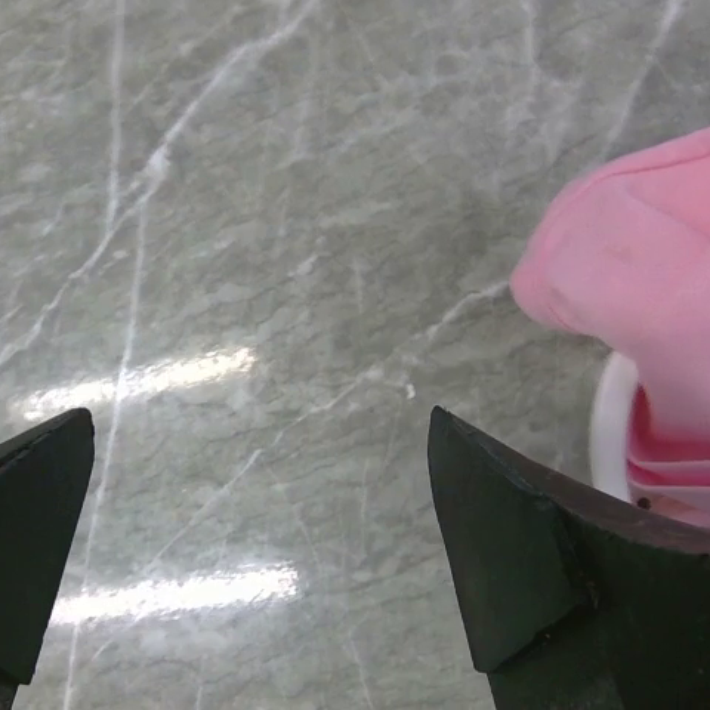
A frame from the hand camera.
Measured sideways from the fingers, the position of the pale pink cloth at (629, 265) is 11.4 cm right.
Along the tool axis, the pale pink cloth sits beyond the tool tip by 5.5 cm.
